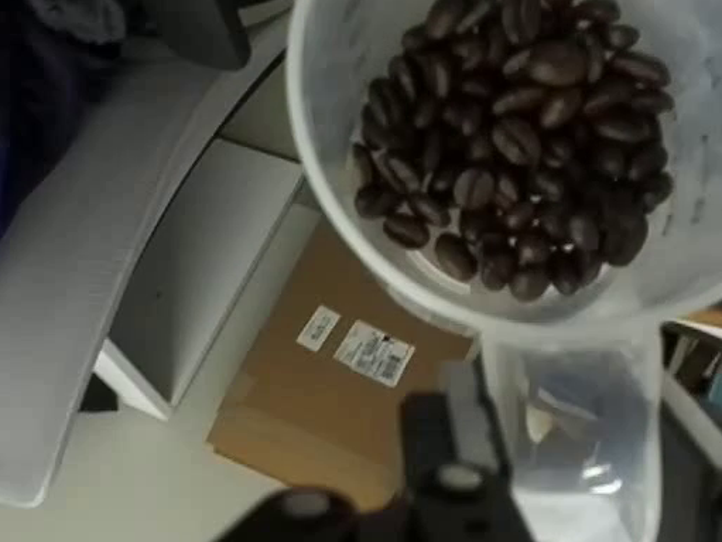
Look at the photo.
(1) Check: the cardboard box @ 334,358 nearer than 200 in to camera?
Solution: yes
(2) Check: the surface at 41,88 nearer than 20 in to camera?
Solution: no
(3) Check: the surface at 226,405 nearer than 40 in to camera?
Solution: no
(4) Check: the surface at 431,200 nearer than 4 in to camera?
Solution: no
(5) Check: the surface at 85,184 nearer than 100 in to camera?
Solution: yes
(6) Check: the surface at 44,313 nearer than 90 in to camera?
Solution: yes
